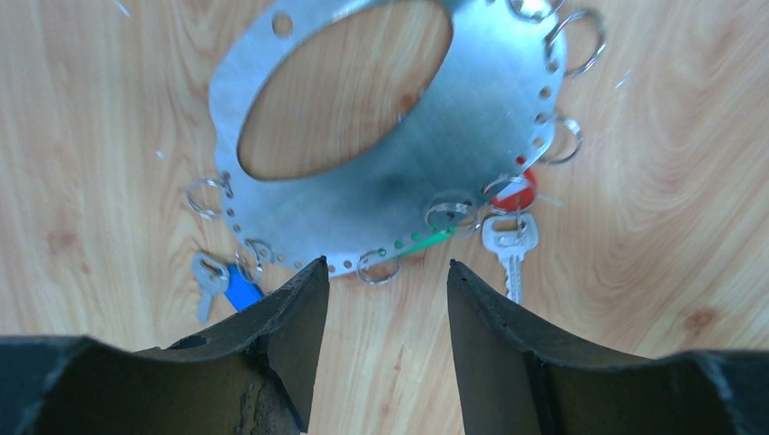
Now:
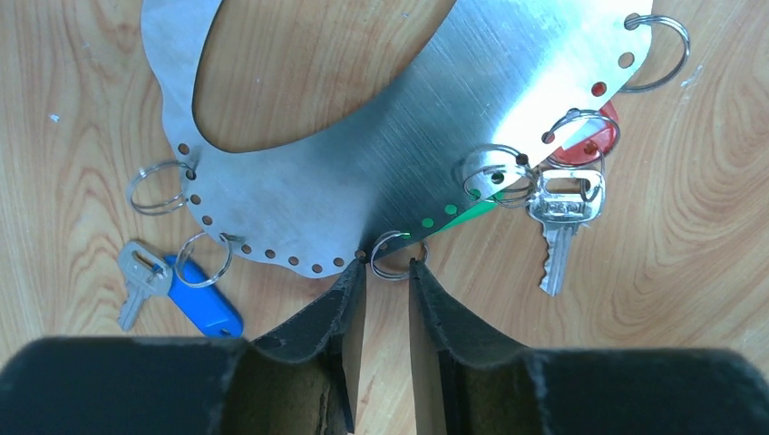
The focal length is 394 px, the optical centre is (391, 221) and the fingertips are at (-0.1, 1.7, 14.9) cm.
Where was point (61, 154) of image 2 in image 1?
[163, 180]
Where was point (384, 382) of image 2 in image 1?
[411, 350]
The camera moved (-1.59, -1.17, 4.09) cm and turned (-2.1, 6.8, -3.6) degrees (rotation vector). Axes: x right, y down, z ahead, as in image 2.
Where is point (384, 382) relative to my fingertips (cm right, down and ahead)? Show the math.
In image 1: (411, 350)
Lens distortion: small
Corrected for the turn = (411, 350) rotated by (2.1, -6.8, 3.6) degrees = (357, 334)
Parallax in y = 334 - 382 = -48 px
Pixels from centre = 334 - 221 = 113 px
Depth = (focal length * move down - pixels from centre * move ahead) / parallax = (394 * (-1.17) - 113 * 4.09) / (-48) = (-460.98 - 462.17) / (-48) = -923.15 / (-48) = 19.2 cm
Right of the camera = (x - centre x) * depth / focal length = (384 - 391) * 19.2 / 394 = -0.3 cm
Down from the camera = (y - centre y) * depth / focal length = (382 - 221) * 19.2 / 394 = 7.8 cm
Offset = (right, down, depth) - fingertips = (-0.3, 7.8, 19.2) - (-0.1, 1.7, 14.9) = (-0.2, 6.1, 4.3) cm
Between the fingers? no
